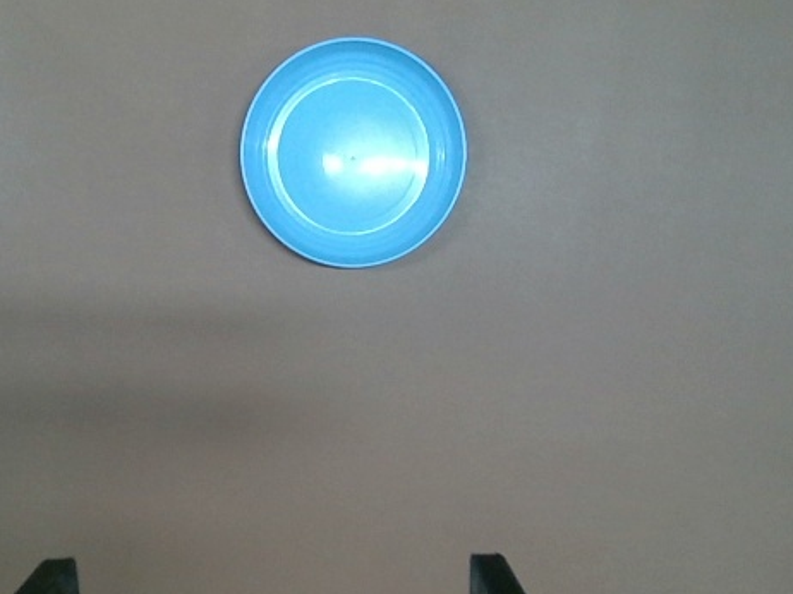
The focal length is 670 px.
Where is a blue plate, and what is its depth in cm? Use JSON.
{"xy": [352, 146], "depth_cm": 59.5}
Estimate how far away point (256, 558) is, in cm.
65.4
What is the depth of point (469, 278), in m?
0.614
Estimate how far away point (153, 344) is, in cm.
62.7
